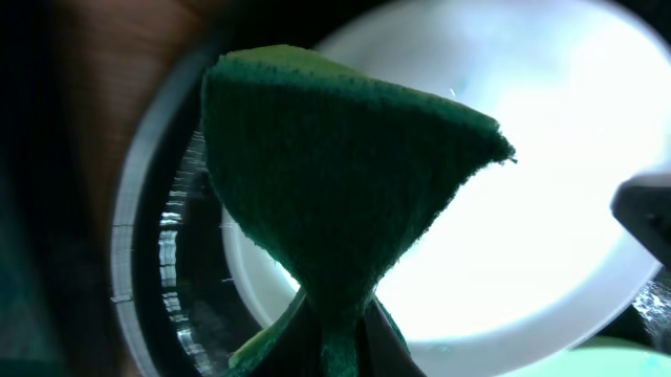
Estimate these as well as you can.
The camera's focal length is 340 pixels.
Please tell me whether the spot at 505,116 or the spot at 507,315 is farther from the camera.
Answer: the spot at 507,315
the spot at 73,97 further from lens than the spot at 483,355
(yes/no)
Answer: no
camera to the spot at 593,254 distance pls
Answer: ~16.9 centimetres
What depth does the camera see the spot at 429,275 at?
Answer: ~17.1 centimetres
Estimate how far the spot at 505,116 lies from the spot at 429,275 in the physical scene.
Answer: ~8.3 centimetres
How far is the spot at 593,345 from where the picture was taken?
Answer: ~19.1 centimetres
